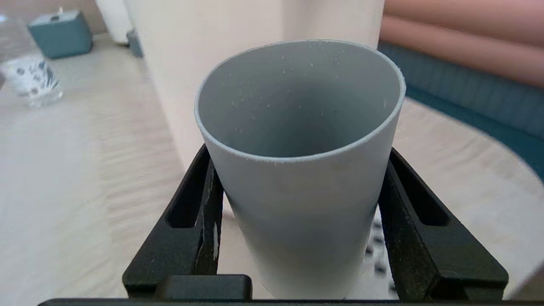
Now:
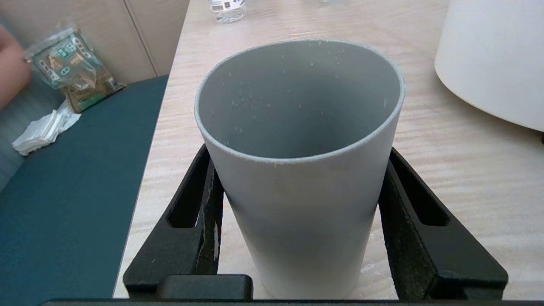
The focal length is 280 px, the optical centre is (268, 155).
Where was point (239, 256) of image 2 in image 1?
out of view
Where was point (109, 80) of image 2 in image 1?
out of view
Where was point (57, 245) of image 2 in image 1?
out of view
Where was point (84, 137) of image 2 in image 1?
out of view
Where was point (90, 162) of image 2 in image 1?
out of view
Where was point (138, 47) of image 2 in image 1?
out of view
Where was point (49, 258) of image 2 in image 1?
out of view
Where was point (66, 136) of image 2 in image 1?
out of view
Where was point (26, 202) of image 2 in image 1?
out of view
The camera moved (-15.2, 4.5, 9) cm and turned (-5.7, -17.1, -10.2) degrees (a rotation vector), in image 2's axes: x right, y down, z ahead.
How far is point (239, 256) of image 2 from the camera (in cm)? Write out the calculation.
In image 1: out of view, so can't triangulate
Depth: about 16.5 cm
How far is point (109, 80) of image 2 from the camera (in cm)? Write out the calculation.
In image 1: out of view, so can't triangulate
Depth: about 102.5 cm
